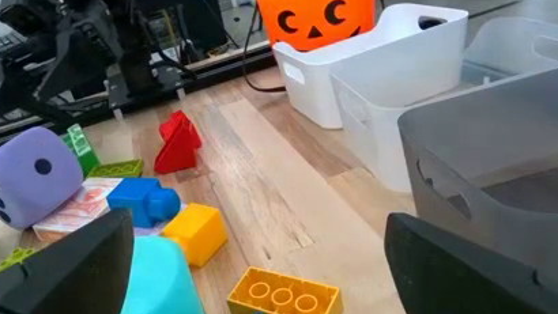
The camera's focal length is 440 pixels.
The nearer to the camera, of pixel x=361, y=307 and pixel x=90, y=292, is pixel x=90, y=292.
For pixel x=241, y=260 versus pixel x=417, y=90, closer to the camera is pixel x=241, y=260.
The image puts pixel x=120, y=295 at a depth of 3.7 inches.
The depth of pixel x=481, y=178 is 14.6 inches.
